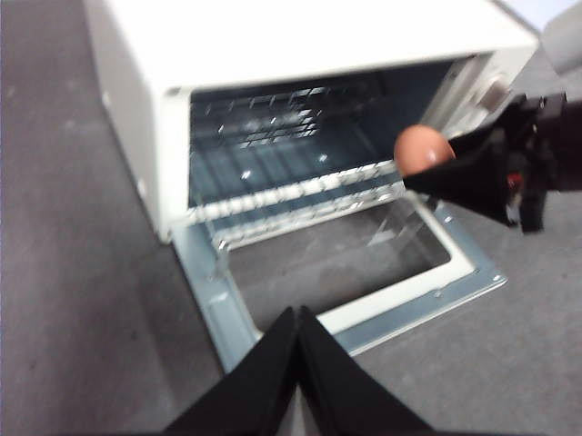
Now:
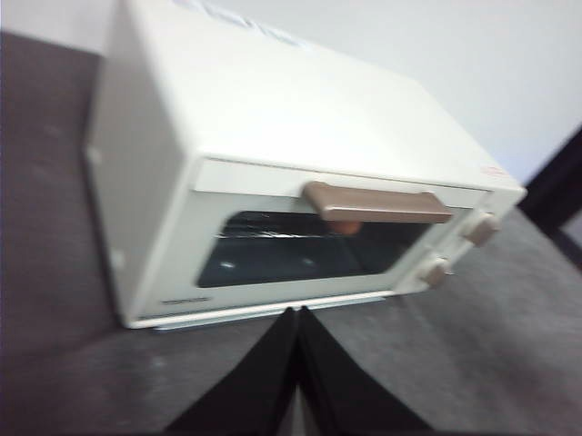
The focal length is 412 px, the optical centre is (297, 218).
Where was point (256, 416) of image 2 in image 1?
on the gripper
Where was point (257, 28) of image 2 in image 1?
out of view
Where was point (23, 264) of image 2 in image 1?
[74, 208]
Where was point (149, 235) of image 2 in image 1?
[151, 166]
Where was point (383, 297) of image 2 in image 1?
hidden
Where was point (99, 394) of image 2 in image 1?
[157, 299]
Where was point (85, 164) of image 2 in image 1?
[105, 109]
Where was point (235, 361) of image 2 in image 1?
[267, 259]
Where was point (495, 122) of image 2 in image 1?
out of view
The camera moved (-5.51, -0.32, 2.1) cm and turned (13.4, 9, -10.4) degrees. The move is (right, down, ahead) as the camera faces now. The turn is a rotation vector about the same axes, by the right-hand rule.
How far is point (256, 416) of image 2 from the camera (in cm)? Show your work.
Match in image 1: it moves with the camera, so can't triangulate
Depth by eye: about 7.2 cm
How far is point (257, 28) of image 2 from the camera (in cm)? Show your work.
Match in image 1: out of view, so can't triangulate
Depth by eye: about 39.1 cm
